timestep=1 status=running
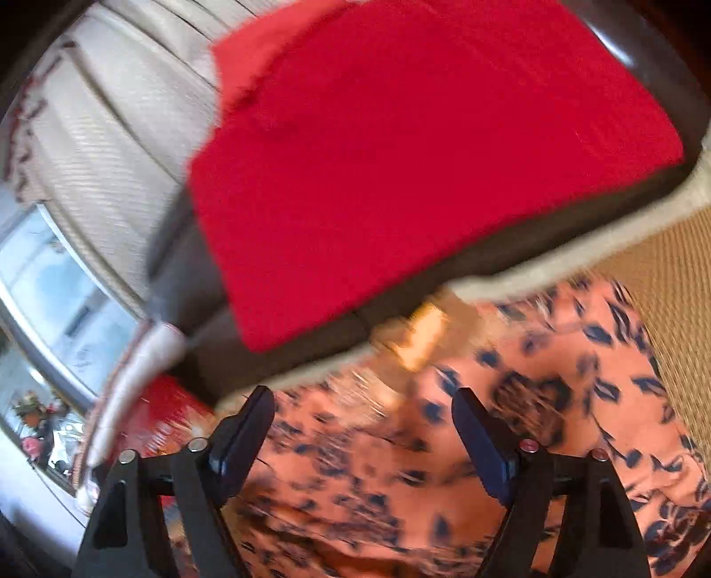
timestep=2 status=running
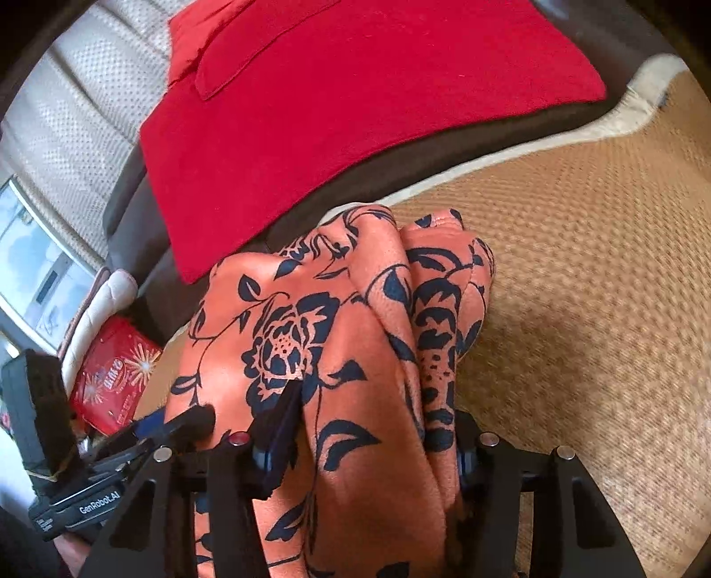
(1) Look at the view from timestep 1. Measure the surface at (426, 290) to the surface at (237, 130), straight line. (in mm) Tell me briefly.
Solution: Roughly 440 millimetres in a straight line.
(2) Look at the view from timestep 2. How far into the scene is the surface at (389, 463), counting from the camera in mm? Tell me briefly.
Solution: Close to 75 millimetres.
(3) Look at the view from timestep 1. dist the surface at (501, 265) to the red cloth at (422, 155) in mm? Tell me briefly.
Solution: ~156 millimetres
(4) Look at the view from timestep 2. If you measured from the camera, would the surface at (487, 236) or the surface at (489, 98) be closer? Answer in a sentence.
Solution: That's the surface at (487, 236).
